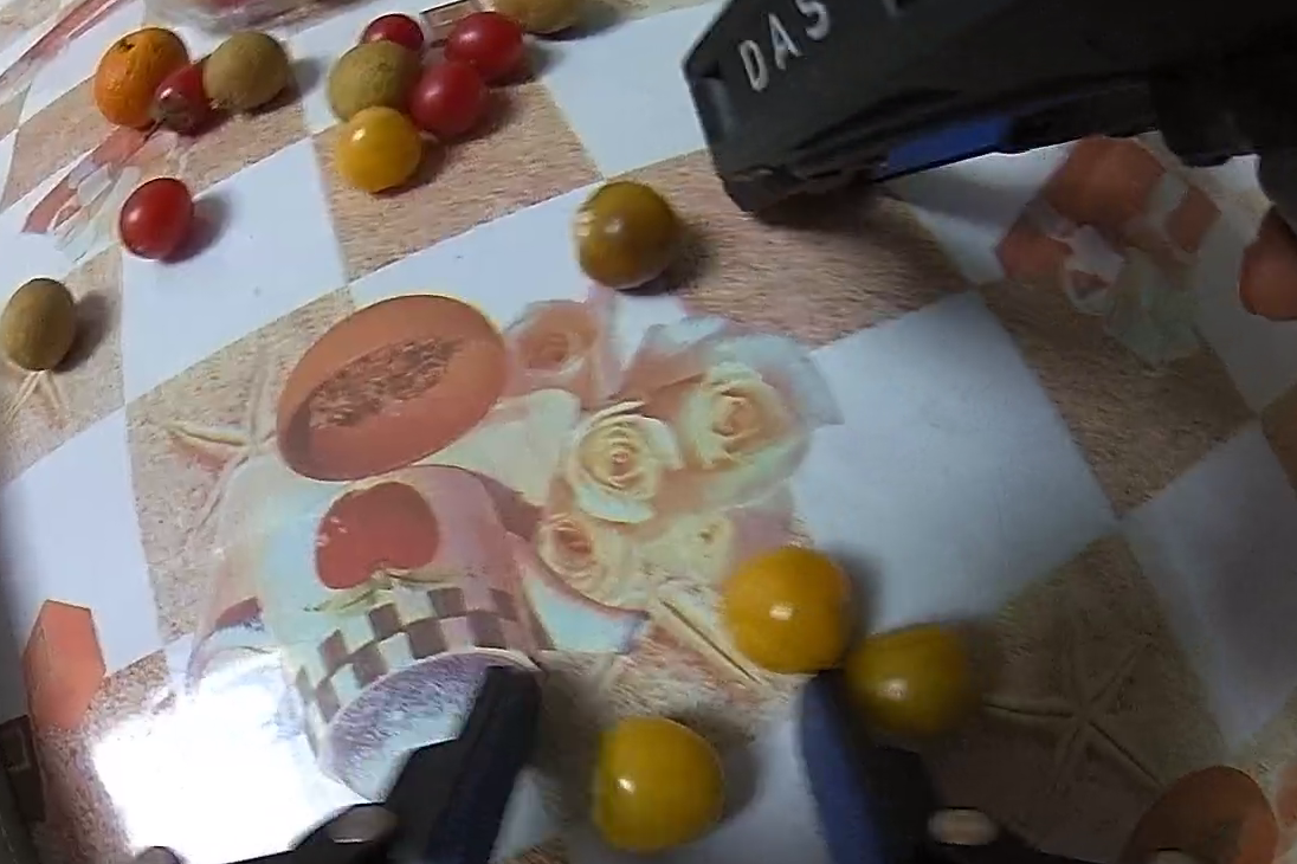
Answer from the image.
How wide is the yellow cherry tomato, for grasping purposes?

0.8 in

